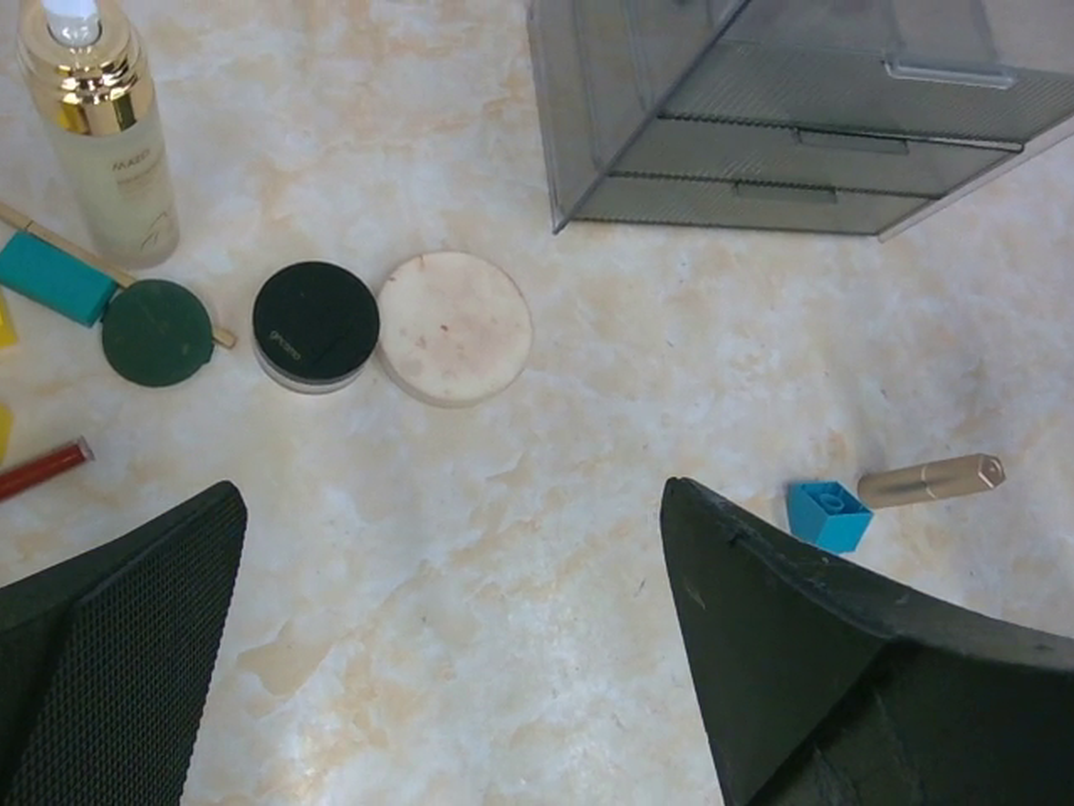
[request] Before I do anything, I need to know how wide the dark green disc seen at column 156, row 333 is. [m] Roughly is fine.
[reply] About 0.05 metres across.
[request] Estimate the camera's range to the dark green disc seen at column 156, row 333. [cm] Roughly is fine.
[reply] That's 35 centimetres.
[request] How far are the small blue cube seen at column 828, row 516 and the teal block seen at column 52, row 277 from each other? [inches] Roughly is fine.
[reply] ~17 inches
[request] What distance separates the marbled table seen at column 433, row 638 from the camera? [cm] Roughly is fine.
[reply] That's 36 centimetres.
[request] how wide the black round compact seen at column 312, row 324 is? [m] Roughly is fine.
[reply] 0.06 metres wide.
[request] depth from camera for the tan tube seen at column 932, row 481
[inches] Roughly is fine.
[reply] Somewhere near 16 inches.
